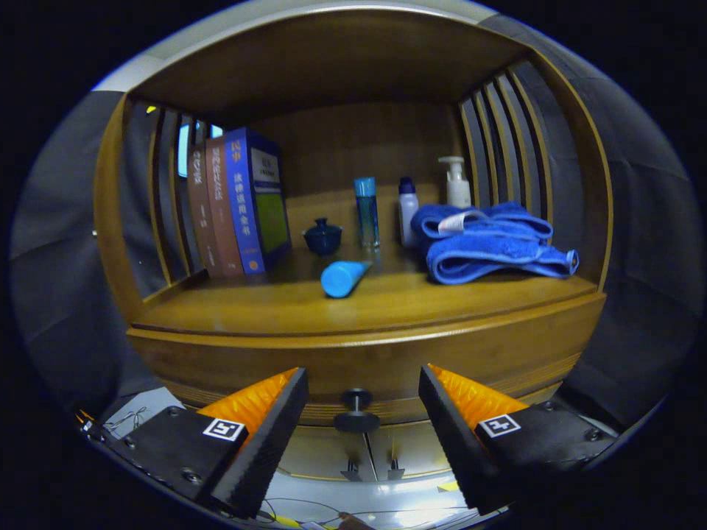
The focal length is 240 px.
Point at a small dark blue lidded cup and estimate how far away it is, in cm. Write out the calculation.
Pixel: (322, 237)
Endpoints: (308, 228), (339, 248)
Apparent span = √((339 - 308)² + (248 - 228)²) = 37 px
Physical span ≈ 6.5 cm
Distance from the camera = focal length · physical span / apparent span = 240 · 6.5 / 37 = 42.2 cm
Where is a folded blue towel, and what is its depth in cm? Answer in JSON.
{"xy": [493, 243], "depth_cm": 20.5}
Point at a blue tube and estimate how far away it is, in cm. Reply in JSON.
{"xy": [343, 278], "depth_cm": 22.4}
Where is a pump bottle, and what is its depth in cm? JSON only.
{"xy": [456, 182], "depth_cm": 39.0}
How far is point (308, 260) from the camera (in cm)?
38.8
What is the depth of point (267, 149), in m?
0.374
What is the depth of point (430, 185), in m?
0.467
